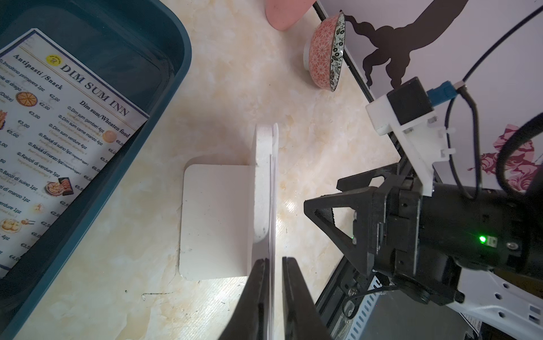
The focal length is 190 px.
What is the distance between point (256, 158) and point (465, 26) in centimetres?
47.1

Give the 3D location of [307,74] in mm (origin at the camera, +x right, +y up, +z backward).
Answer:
(67, 165, -379)

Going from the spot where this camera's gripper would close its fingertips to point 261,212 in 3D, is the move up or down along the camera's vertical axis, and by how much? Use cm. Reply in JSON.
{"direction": "up", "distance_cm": 2.7}

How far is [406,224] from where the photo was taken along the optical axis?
14.6cm

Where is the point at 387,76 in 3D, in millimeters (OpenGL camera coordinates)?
(280, 200, -468)

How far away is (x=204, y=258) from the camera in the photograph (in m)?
0.271

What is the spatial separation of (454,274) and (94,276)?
47.2 cm

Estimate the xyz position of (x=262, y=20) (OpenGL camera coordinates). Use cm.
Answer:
(-2.0, 24.2, -34.4)

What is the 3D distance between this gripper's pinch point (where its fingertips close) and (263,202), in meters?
0.032

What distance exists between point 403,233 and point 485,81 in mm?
421

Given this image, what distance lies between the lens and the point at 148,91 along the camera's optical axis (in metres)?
0.254

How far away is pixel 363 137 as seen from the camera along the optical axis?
0.436m

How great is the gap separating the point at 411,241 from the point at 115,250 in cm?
31.3

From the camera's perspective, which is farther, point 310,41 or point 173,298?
point 310,41

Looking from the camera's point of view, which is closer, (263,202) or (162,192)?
(263,202)

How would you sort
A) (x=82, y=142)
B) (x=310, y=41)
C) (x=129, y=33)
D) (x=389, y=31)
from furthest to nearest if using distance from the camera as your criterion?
(x=389, y=31) → (x=310, y=41) → (x=129, y=33) → (x=82, y=142)

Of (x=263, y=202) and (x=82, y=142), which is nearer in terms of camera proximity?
(x=263, y=202)

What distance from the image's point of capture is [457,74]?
1.249 feet

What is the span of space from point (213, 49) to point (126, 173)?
212mm

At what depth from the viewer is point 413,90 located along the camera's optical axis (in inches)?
6.31

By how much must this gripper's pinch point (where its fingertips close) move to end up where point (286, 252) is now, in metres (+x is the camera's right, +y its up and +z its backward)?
(0.022, -0.095, -0.236)

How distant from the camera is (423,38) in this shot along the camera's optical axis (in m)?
0.377

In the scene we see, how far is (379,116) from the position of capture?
17.8cm

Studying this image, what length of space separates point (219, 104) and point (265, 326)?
279mm

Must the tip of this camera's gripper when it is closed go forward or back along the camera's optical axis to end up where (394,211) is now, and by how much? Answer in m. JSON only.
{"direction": "forward", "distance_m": 0.056}

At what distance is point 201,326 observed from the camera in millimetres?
264

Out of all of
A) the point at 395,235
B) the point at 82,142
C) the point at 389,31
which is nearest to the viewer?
the point at 395,235
